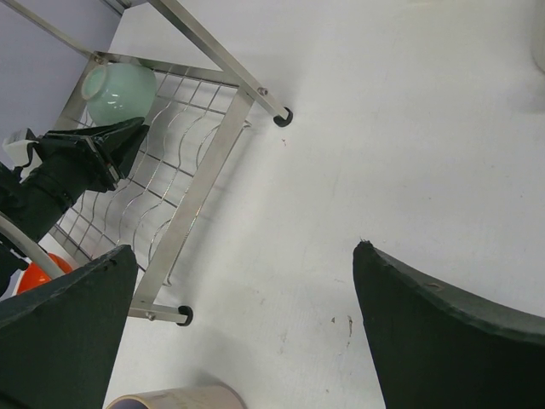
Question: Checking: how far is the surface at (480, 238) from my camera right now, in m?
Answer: about 0.307 metres

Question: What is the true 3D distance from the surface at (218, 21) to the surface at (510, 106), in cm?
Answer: about 43.3 centimetres

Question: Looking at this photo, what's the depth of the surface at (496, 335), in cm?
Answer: about 6.7 centimetres

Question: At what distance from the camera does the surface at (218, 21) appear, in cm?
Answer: about 57.4 centimetres

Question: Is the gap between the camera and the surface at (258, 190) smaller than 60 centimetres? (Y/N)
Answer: Y

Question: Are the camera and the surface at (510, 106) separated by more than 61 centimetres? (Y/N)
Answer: N

